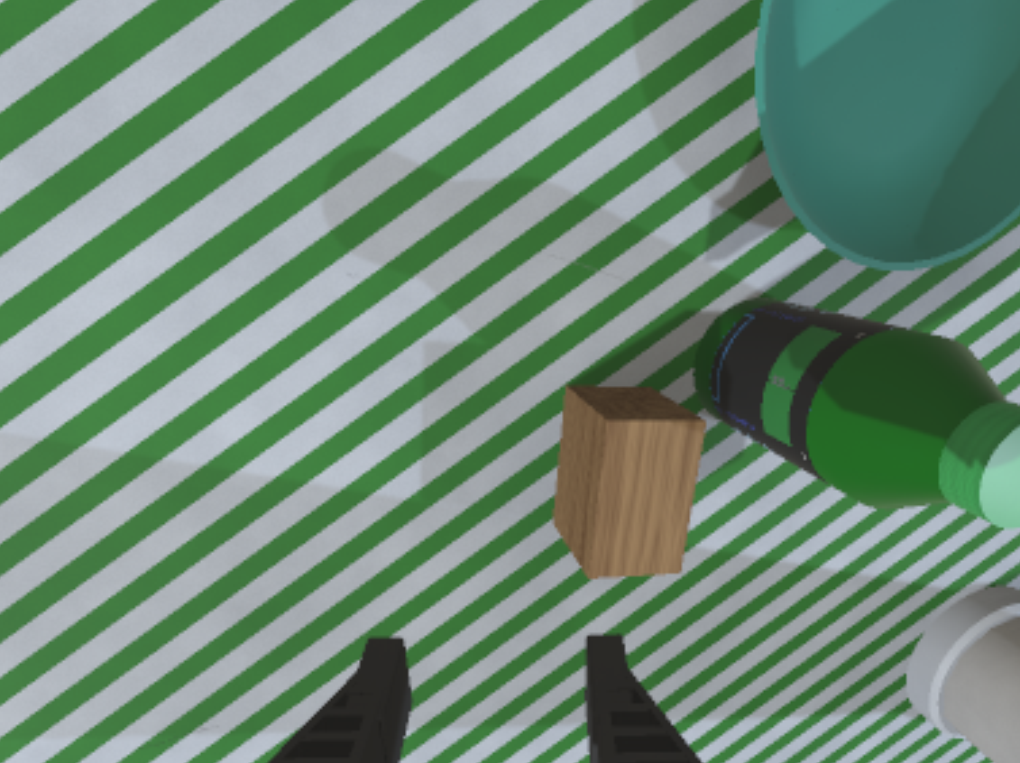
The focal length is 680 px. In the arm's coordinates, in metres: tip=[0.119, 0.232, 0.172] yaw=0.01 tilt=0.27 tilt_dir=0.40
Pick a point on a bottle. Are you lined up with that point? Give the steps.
Bottle: pixel (883, 412)
Spot straight below the gripper: (428, 450)
Error right in the picture ≈ 0.116 m
Error up in the picture ≈ 0.033 m
Picture right, in the arm's axes = (cos(yaw), sin(yaw)) = (cos(0.01), sin(0.01)) = (1.000, 0.010)
Picture up, in the arm's axes = (-sin(yaw), cos(yaw)) = (-0.010, 1.000)
Move = error right × picture right + error up × picture up = 0.116 × (1.000, 0.010) + 0.033 × (-0.010, 1.000) = (0.116, 0.034) m
Goal = tip + move = (0.119, 0.232) + (0.116, 0.034) = (0.235, 0.266) m
Distance to move = √(0.116² + 0.034²) = 0.121 m
Lined up (within 0.02 m)? 0.121 ≥ 0.02, so no
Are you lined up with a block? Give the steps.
Block: pixel (626, 480)
Spot straight below the gripper: (428, 450)
Error right in the picture ≈ 0.062 m
Error up in the picture ≈ -0.002 m
Picture right, in the arm's axes = (cos(yaw), sin(yaw)) = (cos(0.01), sin(0.01)) = (1.000, 0.010)
Picture up, in the arm's axes = (-sin(yaw), cos(yaw)) = (-0.010, 1.000)
Move = error right × picture right + error up × picture up = 0.062 × (1.000, 0.010) + (-0.002) × (-0.010, 1.000) = (0.062, -0.001) m
Goal = tip + move = (0.119, 0.232) + (0.062, -0.001) = (0.181, 0.231) m
Distance to move = √(0.062² + (-0.001)²) = 0.062 m
Lined up (within 0.02 m)? 0.062 ≥ 0.02, so no
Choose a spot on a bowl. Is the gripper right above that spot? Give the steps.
Bowl: pixel (923, 93)
Spot straight below the gripper: (428, 450)
Error right in the picture ≈ 0.195 m
Error up in the picture ≈ 0.124 m
Picture right, in the arm's axes = (cos(yaw), sin(yaw)) = (cos(0.01), sin(0.01)) = (1.000, 0.010)
Picture up, in the arm's axes = (-sin(yaw), cos(yaw)) = (-0.010, 1.000)
Move = error right × picture right + error up × picture up = 0.195 × (1.000, 0.010) + 0.124 × (-0.010, 1.000) = (0.194, 0.126) m
Goal = tip + move = (0.119, 0.232) + (0.194, 0.126) = (0.313, 0.358) m
Distance to move = √(0.194² + 0.126²) = 0.231 m
Lined up (within 0.02 m)? 0.231 ≥ 0.02, so no
